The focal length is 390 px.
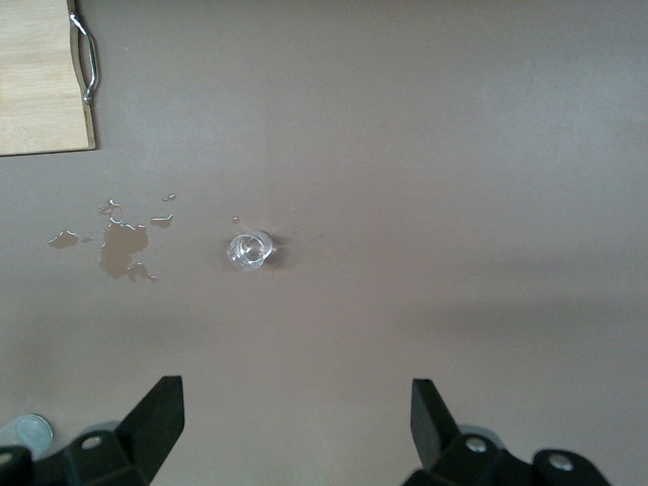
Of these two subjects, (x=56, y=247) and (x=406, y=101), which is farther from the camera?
(x=56, y=247)

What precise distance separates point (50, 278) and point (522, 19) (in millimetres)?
767

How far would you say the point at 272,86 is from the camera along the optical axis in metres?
0.531

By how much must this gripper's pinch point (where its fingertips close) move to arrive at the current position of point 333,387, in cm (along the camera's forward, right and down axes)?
(43.7, 2.2, 15.9)

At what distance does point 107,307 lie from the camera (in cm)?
60.1

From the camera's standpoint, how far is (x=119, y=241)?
1.909 feet

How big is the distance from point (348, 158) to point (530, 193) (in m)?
0.253

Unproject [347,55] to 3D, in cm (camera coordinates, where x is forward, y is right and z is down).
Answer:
(51.9, 2.8, -25.2)

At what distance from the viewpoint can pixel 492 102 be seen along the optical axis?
517mm

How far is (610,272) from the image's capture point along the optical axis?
546 mm

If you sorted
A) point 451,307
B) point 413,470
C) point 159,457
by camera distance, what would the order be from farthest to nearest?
point 413,470 → point 451,307 → point 159,457

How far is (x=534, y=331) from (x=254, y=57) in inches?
21.77

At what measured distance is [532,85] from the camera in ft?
1.676

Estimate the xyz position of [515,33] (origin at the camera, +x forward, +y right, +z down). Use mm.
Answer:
(502, 245, -273)

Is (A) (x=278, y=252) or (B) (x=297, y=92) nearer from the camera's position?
(B) (x=297, y=92)

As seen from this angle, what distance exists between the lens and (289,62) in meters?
0.524

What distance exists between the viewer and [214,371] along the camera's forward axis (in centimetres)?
60.9

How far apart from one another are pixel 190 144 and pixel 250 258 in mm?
182

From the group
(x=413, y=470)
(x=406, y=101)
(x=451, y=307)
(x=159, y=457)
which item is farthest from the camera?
(x=413, y=470)

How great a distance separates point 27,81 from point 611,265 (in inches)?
33.37

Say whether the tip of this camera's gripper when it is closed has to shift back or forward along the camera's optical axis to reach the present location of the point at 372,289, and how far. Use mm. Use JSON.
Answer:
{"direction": "forward", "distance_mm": 407}

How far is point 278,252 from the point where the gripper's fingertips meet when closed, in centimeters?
41.3

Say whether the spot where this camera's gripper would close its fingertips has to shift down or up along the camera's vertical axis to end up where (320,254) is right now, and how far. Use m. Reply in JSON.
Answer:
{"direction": "up", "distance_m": 0.045}

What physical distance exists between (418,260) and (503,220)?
12.9 cm

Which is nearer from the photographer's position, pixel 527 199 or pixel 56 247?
pixel 527 199

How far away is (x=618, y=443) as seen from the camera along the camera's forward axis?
590mm

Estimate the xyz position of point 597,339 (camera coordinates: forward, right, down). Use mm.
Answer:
(564, 394, 138)
